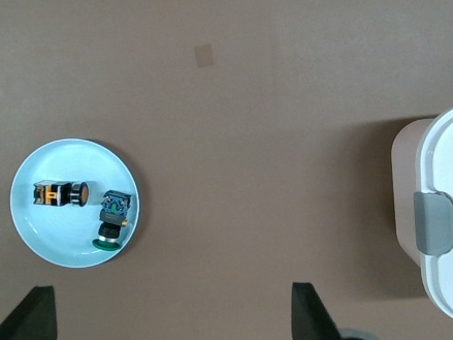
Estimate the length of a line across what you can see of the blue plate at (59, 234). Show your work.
Real span ≈ 18.4 cm
Edges: (74, 138), (74, 267)
Span in the image = 267 - 138 = 129 px
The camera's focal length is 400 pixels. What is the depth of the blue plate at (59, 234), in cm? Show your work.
Distance from the camera = focal length · real span / span in the image = 400 · 18.4 / 129 = 57.1 cm
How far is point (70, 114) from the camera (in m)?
0.571
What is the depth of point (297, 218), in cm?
56.6
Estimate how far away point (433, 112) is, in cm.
54.5
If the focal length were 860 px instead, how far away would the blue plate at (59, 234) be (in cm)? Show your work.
Distance from the camera = focal length · real span / span in the image = 860 · 18.4 / 129 = 122.7 cm
